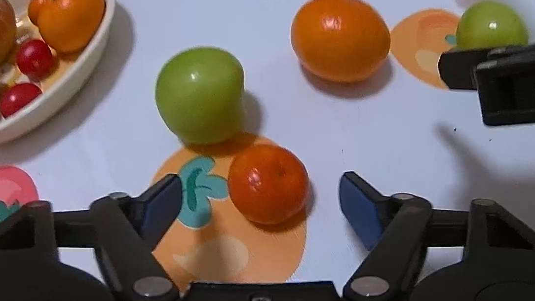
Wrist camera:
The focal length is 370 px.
**If the robot turns its camera a little to the right, does the cloth at (179, 2) move toward the middle of the view?
1. no 2. yes**
1. no

**If you ran np.flipud on the photo, which side would the cloth at (179, 2) appear on, left or right?
1. left 2. right**
1. left

